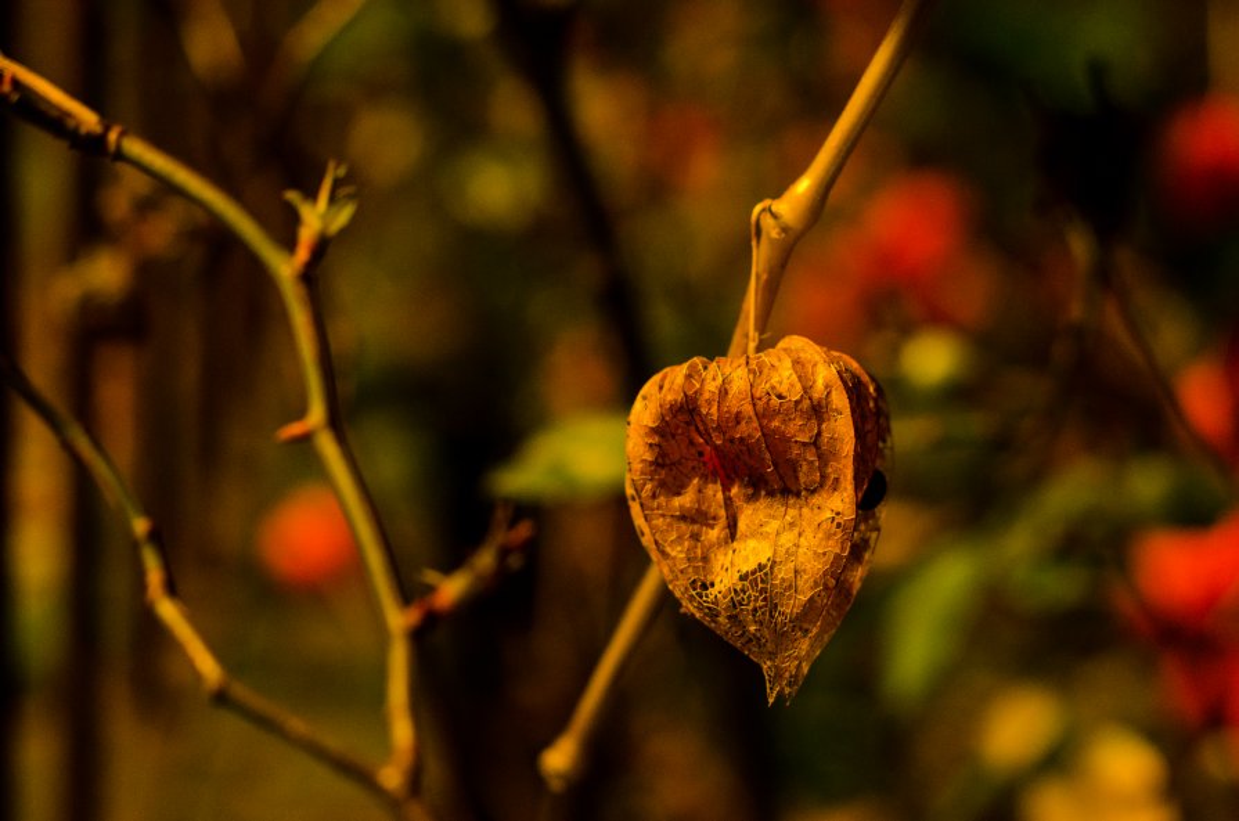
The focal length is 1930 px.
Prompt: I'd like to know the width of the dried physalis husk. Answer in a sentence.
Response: I'd say 36 millimeters.

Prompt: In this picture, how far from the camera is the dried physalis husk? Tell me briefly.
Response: Roughly 274 millimeters from the viewpoint.

